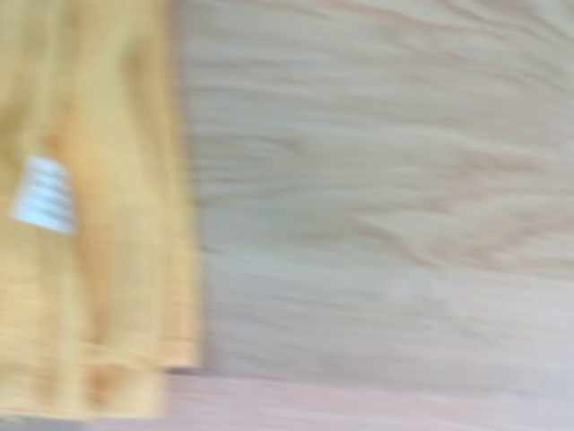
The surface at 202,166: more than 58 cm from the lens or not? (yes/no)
no

